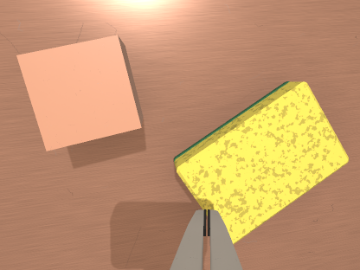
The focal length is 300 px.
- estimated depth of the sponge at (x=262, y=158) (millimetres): 195
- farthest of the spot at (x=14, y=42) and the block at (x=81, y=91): spot at (x=14, y=42)
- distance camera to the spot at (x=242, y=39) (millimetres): 207
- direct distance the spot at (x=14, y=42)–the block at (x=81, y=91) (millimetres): 75
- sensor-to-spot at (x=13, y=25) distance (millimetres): 192
